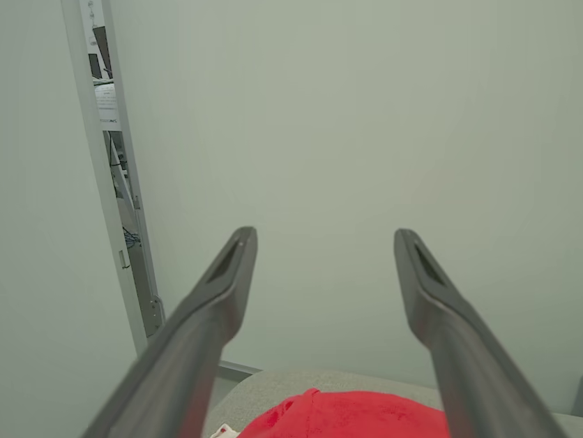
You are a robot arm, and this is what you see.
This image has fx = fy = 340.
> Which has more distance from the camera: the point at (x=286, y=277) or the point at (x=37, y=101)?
point at (x=286, y=277)
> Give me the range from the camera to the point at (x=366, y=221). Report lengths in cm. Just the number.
63.0
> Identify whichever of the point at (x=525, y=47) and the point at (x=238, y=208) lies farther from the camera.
point at (x=238, y=208)
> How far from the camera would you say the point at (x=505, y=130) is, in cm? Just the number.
50.2
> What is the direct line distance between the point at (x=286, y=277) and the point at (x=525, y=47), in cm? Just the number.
58.0
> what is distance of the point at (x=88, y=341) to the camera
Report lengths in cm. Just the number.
56.7
